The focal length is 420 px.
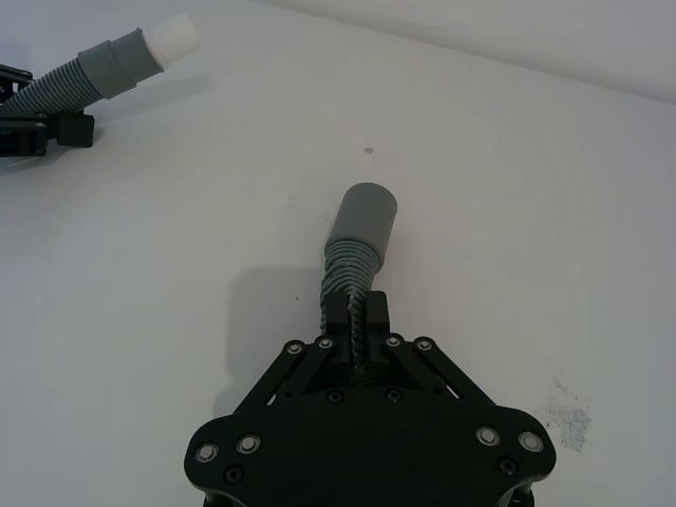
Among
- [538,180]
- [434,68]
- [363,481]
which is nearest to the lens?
[363,481]

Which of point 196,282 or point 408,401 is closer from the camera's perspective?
point 408,401

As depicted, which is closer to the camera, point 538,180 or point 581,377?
point 581,377

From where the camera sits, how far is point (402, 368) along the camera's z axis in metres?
0.14

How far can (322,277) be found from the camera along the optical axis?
232 mm

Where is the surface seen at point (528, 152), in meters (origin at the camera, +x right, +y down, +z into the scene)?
(0.137, -0.073, 0.300)

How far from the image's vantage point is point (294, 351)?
0.495ft

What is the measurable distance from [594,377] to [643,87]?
29.3 centimetres

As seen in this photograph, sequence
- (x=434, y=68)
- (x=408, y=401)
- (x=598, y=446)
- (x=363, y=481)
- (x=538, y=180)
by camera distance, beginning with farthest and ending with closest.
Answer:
(x=434, y=68), (x=538, y=180), (x=598, y=446), (x=408, y=401), (x=363, y=481)

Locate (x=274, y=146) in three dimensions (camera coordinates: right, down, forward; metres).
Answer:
(-0.046, -0.074, 0.289)

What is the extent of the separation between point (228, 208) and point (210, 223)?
0.01 metres

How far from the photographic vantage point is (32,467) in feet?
0.57

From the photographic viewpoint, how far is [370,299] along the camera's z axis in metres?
0.17

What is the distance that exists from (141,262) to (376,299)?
0.466 ft

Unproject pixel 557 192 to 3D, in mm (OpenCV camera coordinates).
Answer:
(146, -41, 278)

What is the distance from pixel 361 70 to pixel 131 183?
0.21 metres

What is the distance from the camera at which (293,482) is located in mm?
94

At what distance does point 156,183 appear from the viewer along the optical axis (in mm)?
264

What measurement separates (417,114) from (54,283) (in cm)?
26.5

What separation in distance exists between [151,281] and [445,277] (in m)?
0.16

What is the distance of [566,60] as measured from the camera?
1.215 ft

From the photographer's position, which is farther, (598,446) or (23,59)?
(23,59)

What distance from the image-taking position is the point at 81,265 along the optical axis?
0.23 m
